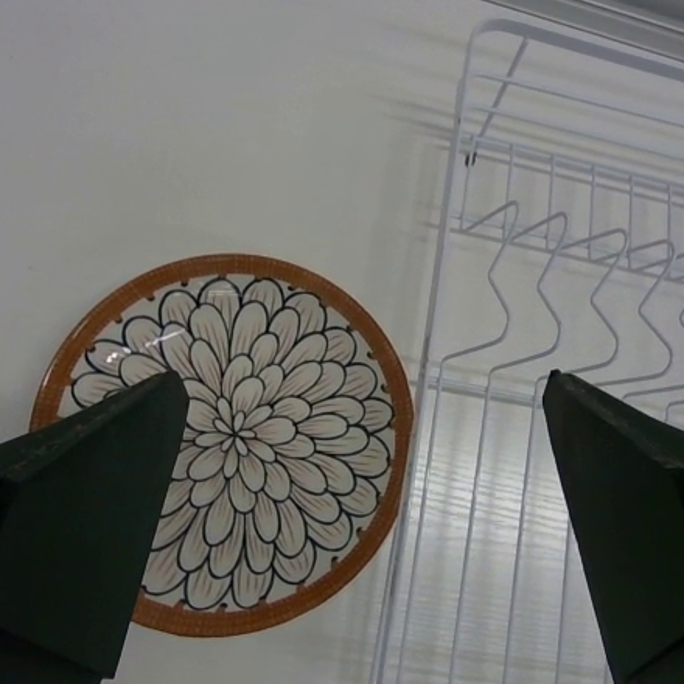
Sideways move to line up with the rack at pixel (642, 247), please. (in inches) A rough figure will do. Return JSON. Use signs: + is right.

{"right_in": 8}

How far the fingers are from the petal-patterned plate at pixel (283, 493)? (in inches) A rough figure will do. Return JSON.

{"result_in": 9}

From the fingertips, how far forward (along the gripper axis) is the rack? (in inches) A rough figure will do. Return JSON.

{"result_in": 10}

